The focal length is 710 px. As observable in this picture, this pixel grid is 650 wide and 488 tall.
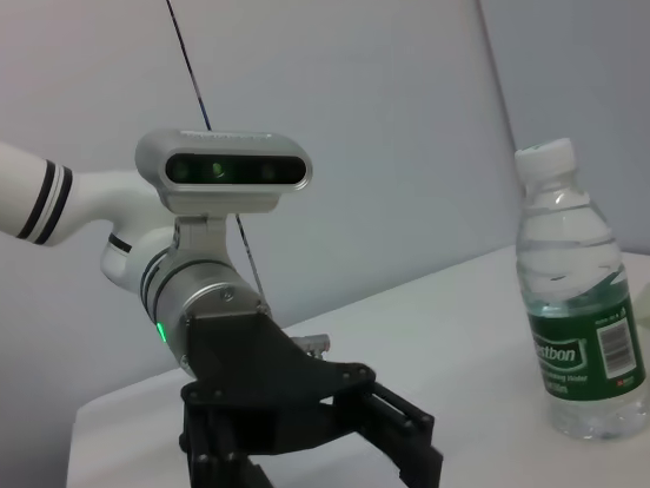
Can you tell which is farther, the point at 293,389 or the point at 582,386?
the point at 582,386

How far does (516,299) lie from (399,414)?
0.444m

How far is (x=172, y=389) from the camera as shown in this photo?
0.748m

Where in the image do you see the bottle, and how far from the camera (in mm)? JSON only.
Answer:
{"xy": [579, 324], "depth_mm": 410}

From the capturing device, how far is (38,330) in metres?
0.772

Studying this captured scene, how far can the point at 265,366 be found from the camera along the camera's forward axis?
1.056 ft

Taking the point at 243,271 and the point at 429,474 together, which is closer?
the point at 429,474

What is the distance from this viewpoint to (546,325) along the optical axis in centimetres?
42.2

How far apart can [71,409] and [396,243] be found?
427mm

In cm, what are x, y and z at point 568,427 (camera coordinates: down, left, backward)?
(11.2, -14.8, -43.9)

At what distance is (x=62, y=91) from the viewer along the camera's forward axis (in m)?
0.761

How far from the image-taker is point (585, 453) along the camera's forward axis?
420 millimetres

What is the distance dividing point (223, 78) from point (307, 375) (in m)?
0.565

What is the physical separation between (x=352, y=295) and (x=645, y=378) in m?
0.488

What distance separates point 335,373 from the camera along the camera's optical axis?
0.319 meters

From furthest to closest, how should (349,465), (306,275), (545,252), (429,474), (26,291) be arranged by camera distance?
(306,275) > (26,291) > (349,465) > (545,252) > (429,474)

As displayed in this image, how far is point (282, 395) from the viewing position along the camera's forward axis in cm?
29.9

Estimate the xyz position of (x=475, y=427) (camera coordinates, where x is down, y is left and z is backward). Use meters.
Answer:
(0.124, -0.102, -0.485)

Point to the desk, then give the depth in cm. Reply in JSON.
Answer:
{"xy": [484, 442], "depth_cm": 46.3}
